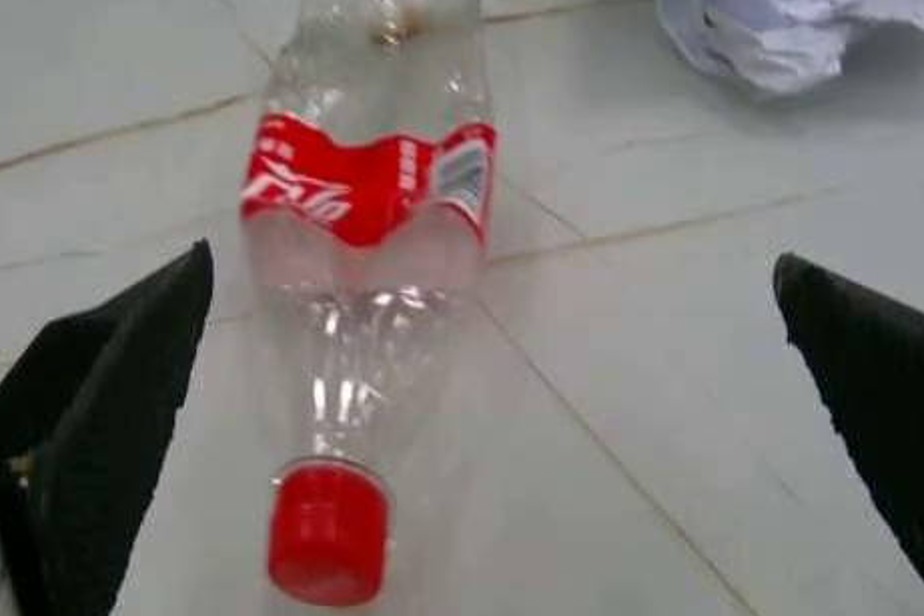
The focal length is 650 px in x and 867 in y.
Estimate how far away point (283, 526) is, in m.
0.151
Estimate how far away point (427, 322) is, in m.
0.202
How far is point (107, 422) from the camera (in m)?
0.083
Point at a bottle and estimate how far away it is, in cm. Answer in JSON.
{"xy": [373, 151], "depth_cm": 23.1}
